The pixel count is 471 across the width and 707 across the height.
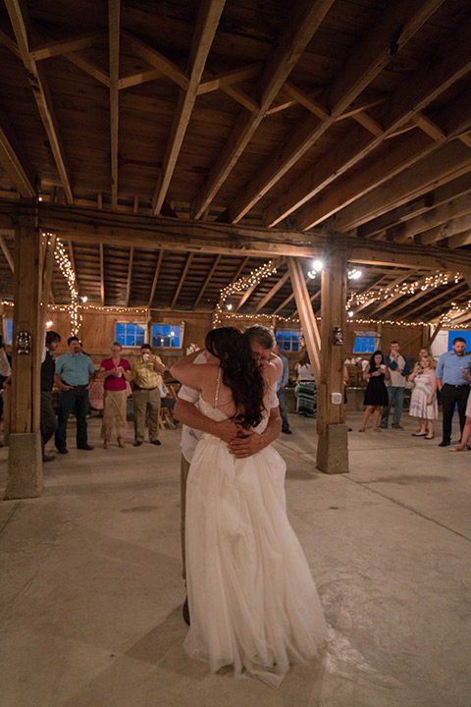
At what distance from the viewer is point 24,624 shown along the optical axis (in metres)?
2.57

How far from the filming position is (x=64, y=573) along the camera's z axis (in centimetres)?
317

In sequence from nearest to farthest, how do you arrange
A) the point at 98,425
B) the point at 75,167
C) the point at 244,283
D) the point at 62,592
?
the point at 62,592, the point at 75,167, the point at 98,425, the point at 244,283

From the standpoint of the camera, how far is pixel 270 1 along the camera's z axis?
267 centimetres

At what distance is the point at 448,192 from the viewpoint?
5.12 meters

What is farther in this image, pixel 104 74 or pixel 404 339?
pixel 404 339

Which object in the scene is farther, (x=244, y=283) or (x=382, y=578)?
(x=244, y=283)

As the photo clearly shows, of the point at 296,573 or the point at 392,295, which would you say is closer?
the point at 296,573

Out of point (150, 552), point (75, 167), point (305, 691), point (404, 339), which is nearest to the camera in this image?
point (305, 691)

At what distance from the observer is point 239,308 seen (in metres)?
16.1

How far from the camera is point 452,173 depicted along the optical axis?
14.1ft

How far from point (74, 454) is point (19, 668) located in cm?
503

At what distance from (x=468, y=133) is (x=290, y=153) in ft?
5.07

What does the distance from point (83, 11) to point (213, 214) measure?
457 centimetres

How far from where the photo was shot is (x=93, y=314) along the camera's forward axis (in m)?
14.9

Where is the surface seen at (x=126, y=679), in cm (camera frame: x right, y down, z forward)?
(-54, 162, 213)

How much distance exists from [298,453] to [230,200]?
4.24 m

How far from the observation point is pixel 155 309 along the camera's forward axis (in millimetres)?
15312

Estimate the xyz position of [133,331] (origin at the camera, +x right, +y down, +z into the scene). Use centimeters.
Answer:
(-365, -79, 1535)

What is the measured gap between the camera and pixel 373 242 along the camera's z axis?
6457mm

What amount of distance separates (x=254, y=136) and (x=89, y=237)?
2508 millimetres

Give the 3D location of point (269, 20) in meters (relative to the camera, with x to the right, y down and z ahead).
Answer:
(0.22, -2.18, 2.79)

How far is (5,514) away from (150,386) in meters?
3.38
